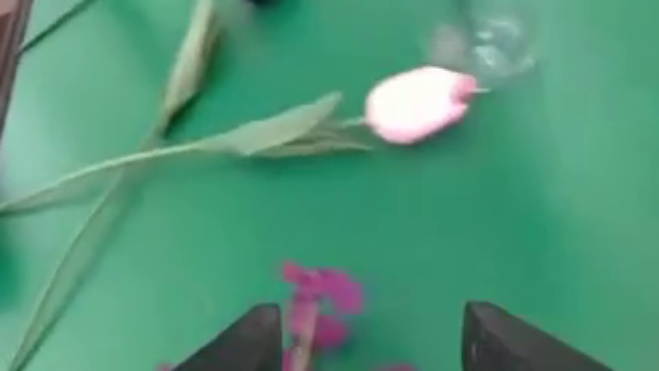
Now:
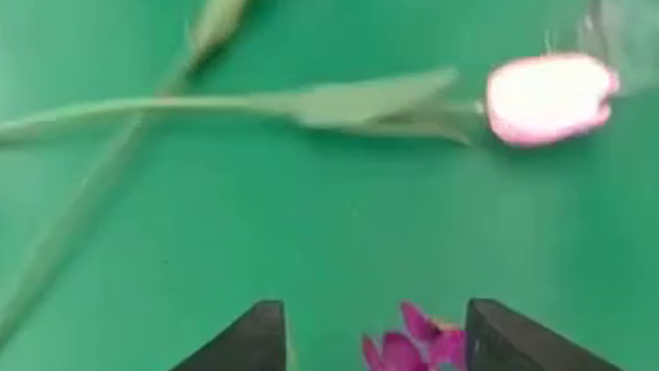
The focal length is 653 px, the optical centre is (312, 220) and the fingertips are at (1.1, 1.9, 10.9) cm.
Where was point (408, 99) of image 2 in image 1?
[310, 120]
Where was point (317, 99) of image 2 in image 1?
[245, 135]
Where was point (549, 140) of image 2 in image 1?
[423, 135]
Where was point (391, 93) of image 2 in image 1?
[296, 121]
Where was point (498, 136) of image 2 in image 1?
[385, 139]
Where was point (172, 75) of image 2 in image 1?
[148, 135]
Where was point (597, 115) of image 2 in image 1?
[456, 109]
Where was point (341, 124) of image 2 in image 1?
[268, 150]
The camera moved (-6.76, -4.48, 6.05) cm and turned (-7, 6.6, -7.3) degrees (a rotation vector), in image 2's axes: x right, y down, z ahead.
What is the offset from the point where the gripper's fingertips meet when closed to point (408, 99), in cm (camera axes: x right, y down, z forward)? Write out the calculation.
Match in image 1: (310, 120)
Lens distortion: small
Without the rotation = (310, 120) rotated by (7, -6.6, 7.3) degrees = (252, 31)
Parallax in x = 252 - 408 = -156 px
Pixels from centre = 252 - 312 = -60 px
Depth = (focal length * move right - pixels from centre * move ahead) / parallax = (653 * (-6.76) - (-60) * 6.05) / (-156) = (-4414.28 - (-363)) / (-156) = -4051.28 / (-156) = 26.0 cm
Right of the camera = (x - centre x) * depth / focal length = (408 - 312) * 26.0 / 653 = 3.8 cm
Down from the camera = (y - centre y) * depth / focal length = (99 - 220) * 26.0 / 653 = -4.8 cm
Offset = (right, down, depth) - fingertips = (3.8, -4.8, 26.0) - (1.1, 1.9, 10.9) = (2.7, -6.7, 15.1) cm
If I closed now, would that point be between the fingertips? no
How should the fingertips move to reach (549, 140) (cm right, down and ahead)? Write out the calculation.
Match in image 1: (423, 135)
Lens distortion: small
Without the rotation = (423, 135) rotated by (7, -6.6, 7.3) degrees = (364, 64)
Parallax in x = 364 - 549 = -185 px
Pixels from centre = 364 - 312 = 52 px
Depth = (focal length * move right - pixels from centre * move ahead) / parallax = (653 * (-6.76) - 52 * 6.05) / (-185) = (-4414.28 - 314.6) / (-185) = -4728.88 / (-185) = 25.6 cm
Right of the camera = (x - centre x) * depth / focal length = (549 - 312) * 25.6 / 653 = 9.3 cm
Down from the camera = (y - centre y) * depth / focal length = (140 - 220) * 25.6 / 653 = -3.1 cm
Offset = (right, down, depth) - fingertips = (9.3, -3.1, 25.6) - (1.1, 1.9, 10.9) = (8.2, -5.0, 14.7) cm
If I closed now, would that point be between the fingertips? no
